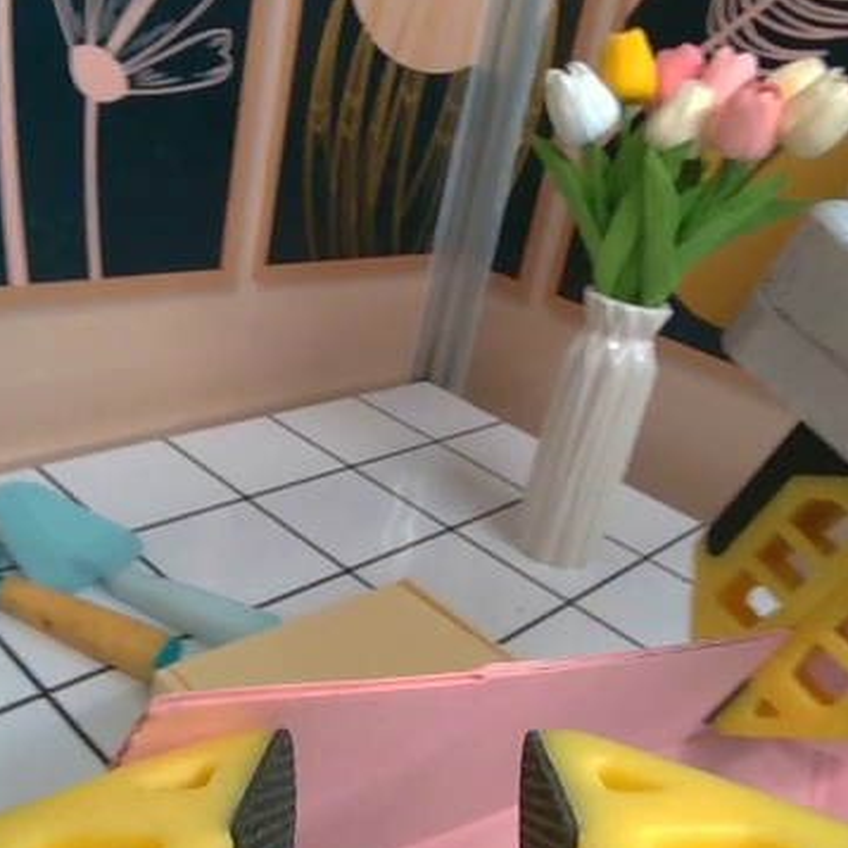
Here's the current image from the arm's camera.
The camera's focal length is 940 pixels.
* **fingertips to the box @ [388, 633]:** 37.0 cm
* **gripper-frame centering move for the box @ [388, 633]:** left: 0.5 cm and down: 21.9 cm
